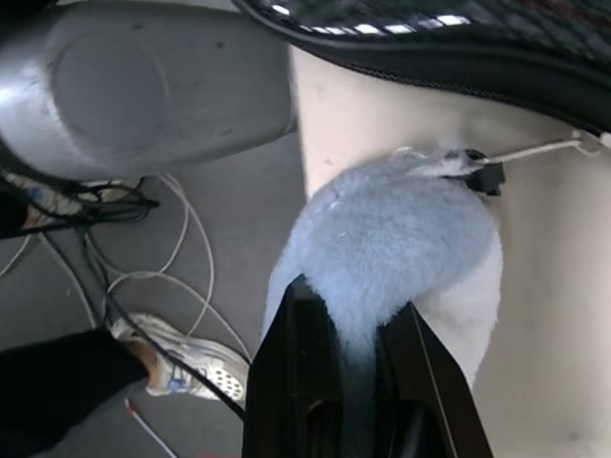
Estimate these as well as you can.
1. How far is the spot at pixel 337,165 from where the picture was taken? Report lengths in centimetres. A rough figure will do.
18 centimetres
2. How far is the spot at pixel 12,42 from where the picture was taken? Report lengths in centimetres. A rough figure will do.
22 centimetres
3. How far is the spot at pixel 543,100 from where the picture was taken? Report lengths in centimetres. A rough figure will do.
15 centimetres
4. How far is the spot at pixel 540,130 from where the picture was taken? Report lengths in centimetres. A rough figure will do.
16 centimetres
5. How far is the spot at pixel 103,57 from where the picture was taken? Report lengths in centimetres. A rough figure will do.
23 centimetres
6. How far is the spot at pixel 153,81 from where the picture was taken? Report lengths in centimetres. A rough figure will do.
24 centimetres
